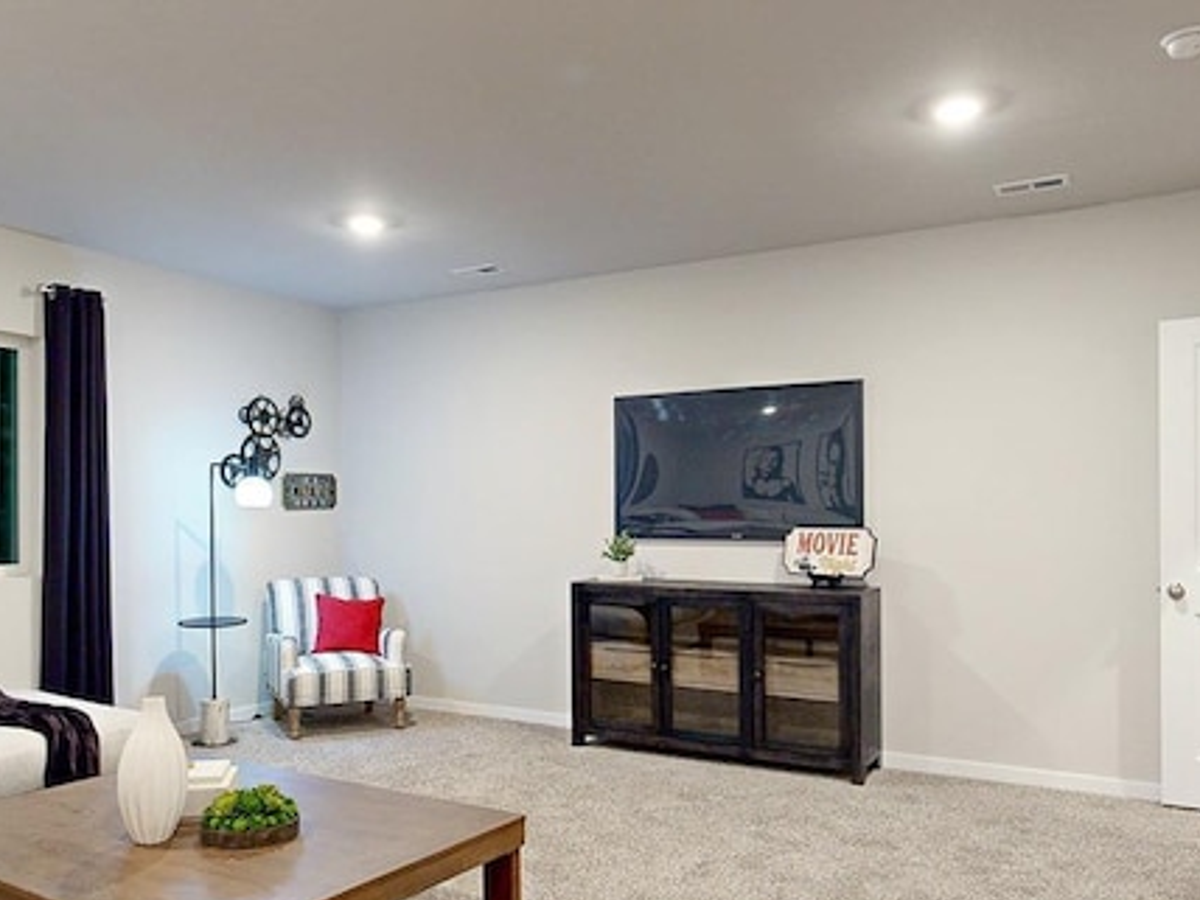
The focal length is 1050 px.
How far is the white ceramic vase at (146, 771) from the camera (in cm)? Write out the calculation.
Endpoints: (151, 697), (151, 846)
Physical size: about 36.2 cm
Apparent size = 846 - 697 = 149 px
Distance from the camera = focal length * physical size / apparent size = 1050 * 36.2 / 149 = 255.1 cm
